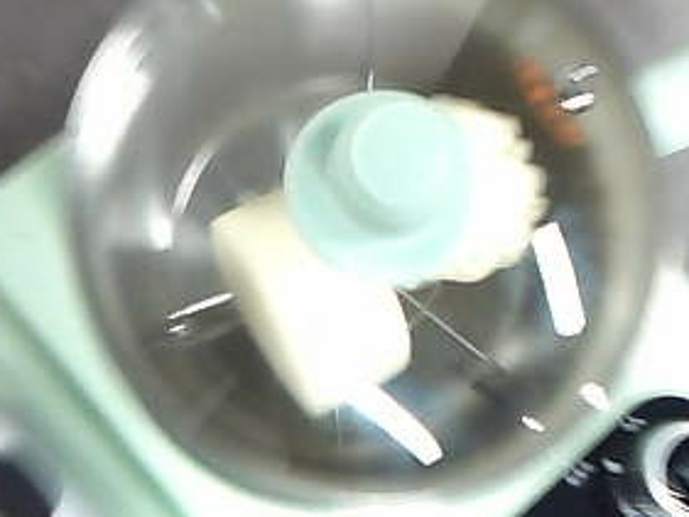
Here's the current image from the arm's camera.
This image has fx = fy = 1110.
I need to know if the smooth block bun seen at (305,309) is closer than 50 centimeters to the camera. Answer: Yep
I need to know if the point at (579,131) is closer than 20 centimeters to the camera. Answer: Nope
I need to know if the point at (6,140) is closer than 20 centimeters to the camera. Answer: Nope
I need to know if the point at (376,126) is closer than 40 centimeters to the camera. Answer: Yep
